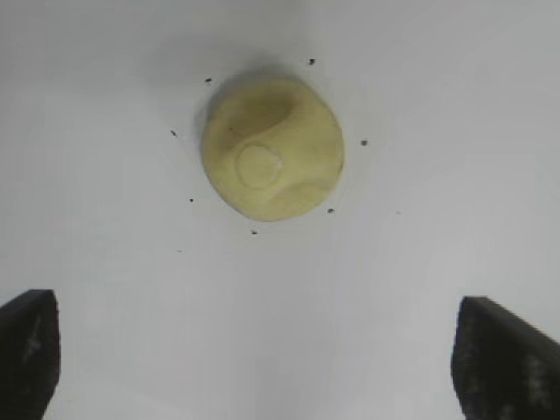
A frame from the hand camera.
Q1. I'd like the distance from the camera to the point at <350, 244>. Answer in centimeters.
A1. That's 26.8 centimeters.

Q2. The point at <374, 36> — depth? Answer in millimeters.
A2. Its depth is about 248 millimeters.

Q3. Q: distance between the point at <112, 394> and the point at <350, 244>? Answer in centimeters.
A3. I get 14.1 centimeters.

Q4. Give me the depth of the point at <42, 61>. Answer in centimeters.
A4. The camera is 25.1 centimeters from the point at <42, 61>.

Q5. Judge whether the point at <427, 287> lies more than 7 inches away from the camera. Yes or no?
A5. yes

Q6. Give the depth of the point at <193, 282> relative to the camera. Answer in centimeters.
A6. 27.2 centimeters from the camera.

